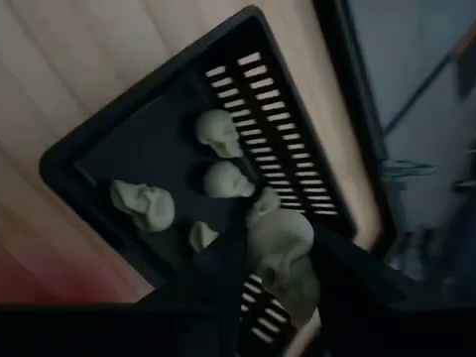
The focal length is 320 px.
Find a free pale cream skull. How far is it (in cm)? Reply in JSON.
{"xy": [145, 201], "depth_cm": 15.4}
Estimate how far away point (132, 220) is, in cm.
16.4
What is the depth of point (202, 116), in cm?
18.1
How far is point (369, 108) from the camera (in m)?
0.280
